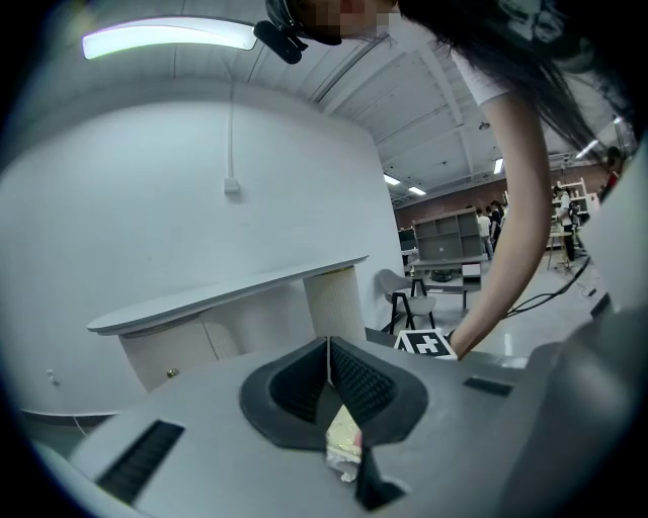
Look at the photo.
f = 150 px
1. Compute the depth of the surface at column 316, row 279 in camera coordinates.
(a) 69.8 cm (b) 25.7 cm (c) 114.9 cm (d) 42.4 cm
a
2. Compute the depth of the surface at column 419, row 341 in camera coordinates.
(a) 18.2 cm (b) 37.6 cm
a
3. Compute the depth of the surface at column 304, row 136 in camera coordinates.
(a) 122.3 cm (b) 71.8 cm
a
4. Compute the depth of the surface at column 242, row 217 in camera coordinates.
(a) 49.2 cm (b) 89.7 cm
b
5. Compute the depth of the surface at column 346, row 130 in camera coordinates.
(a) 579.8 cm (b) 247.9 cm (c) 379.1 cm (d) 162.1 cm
d
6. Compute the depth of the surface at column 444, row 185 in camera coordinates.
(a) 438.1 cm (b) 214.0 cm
a
